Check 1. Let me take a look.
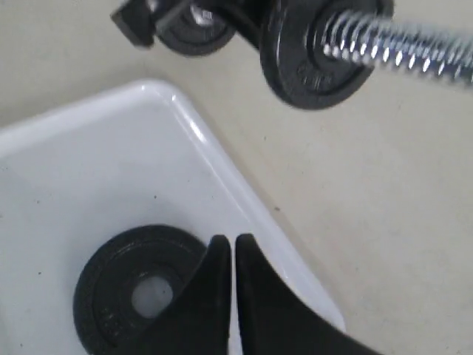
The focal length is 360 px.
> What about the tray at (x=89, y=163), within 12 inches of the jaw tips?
Yes
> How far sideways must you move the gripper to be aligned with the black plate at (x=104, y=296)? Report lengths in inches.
Left 3.1 inches
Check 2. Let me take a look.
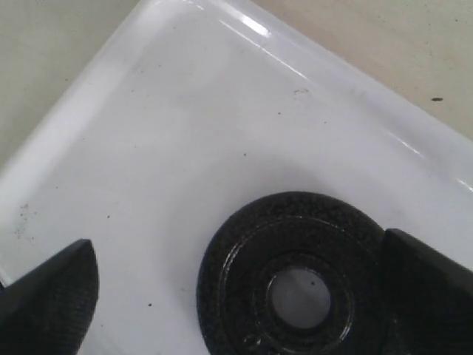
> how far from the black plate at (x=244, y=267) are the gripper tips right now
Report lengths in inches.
1.7 inches
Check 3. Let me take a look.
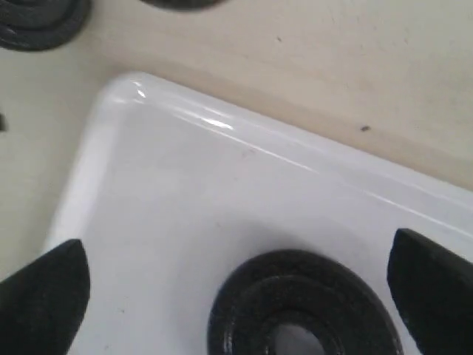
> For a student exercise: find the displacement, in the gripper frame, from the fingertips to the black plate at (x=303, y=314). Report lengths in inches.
Right 1.2 inches / down 2.1 inches / forward 1.4 inches
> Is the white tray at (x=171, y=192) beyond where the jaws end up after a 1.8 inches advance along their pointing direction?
Yes
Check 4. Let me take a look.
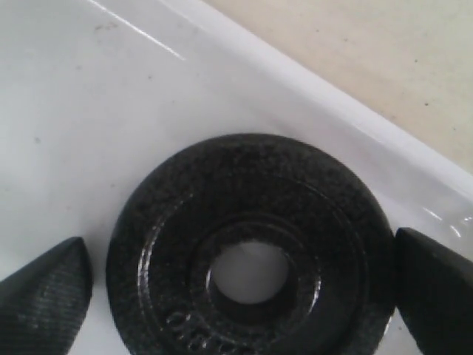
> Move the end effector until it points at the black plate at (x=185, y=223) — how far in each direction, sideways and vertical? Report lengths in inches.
Left 0.6 inches / up 0.8 inches
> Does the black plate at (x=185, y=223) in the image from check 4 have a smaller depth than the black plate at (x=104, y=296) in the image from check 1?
Yes
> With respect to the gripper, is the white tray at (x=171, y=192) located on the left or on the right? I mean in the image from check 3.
Left
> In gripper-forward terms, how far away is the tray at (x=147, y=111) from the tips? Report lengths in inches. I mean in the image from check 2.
3.8 inches
